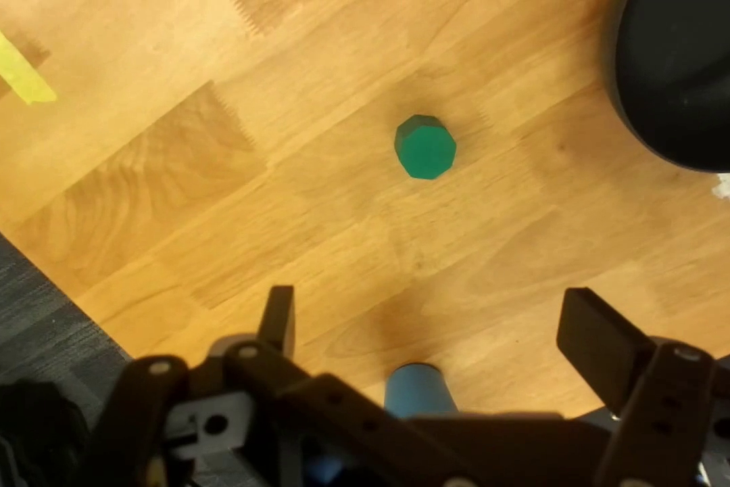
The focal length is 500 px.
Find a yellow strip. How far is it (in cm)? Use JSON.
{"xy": [22, 76], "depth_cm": 36.6}
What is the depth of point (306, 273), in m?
0.436
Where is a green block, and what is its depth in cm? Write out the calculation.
Pixel: (425, 144)
Edges: (401, 163), (447, 130)
Size in the image = sqrt((447 - 401)^2 + (163 - 130)^2) = 57 px
Real size: about 3.7 cm
Distance from the camera = focal length * real size / size in the image = 500 * 3.7 / 57 = 32.5 cm
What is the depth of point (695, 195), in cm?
39.2
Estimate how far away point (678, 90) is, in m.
0.354
